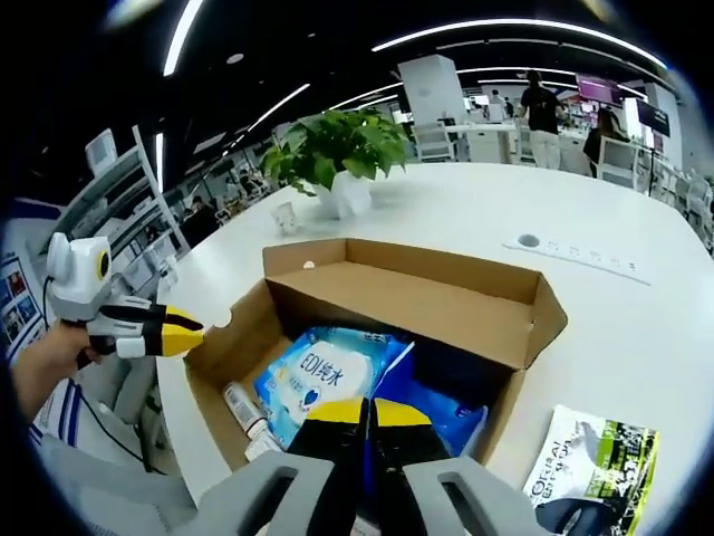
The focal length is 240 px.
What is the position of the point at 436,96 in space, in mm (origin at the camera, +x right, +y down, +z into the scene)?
(1481, -4117, 3692)

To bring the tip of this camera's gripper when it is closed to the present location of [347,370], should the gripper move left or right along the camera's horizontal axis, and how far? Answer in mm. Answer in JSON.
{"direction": "left", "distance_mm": 25}

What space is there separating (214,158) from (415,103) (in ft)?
16.473

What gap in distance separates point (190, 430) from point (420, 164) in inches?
45.09

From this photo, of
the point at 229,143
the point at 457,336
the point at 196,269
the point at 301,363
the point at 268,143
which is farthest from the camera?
the point at 268,143

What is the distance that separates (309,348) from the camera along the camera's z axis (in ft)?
0.609

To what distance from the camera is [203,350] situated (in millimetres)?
225

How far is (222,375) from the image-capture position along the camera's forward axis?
245 millimetres

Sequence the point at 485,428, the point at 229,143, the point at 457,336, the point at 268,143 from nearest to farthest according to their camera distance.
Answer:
1. the point at 485,428
2. the point at 457,336
3. the point at 229,143
4. the point at 268,143

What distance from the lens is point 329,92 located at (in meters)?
4.339

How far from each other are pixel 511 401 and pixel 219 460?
0.302 m

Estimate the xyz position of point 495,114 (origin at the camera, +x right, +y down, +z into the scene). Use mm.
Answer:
(2670, -3619, 3396)

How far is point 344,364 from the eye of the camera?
15.5 cm

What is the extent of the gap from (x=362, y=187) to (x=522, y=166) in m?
0.617

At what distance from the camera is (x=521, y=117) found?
1.648 meters

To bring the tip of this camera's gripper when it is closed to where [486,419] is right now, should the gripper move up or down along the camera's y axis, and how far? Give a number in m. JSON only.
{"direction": "down", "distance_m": 0.029}

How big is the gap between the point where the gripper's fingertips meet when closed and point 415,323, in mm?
55

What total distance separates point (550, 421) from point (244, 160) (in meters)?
6.742

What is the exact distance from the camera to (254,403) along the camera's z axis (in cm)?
23.4

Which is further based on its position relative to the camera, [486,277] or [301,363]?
[486,277]

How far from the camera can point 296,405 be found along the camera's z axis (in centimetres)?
14.8

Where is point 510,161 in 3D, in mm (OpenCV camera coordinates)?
(1930, -1713, 2440)

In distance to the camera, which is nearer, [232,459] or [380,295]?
[232,459]

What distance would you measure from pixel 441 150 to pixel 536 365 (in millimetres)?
3154

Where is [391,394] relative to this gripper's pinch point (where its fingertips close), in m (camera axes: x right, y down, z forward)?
(0.002, 0.007, -0.001)

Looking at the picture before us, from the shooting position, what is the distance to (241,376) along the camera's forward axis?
26.9cm

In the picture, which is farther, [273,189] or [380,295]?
[273,189]
